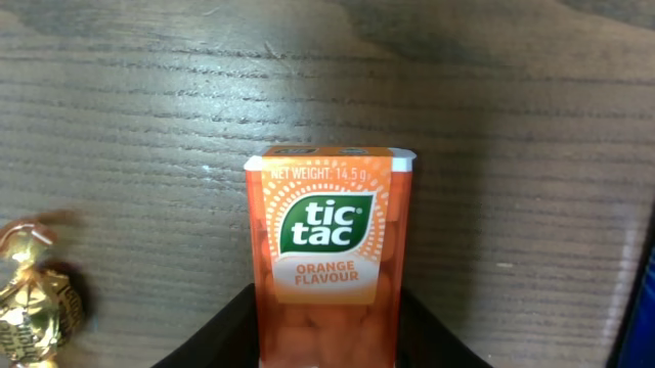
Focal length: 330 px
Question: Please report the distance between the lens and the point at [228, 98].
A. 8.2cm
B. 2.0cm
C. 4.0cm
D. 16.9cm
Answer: A

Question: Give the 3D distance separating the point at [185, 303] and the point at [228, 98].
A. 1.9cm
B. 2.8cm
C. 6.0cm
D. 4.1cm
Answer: C

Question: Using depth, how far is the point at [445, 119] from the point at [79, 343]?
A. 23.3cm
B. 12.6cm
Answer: B

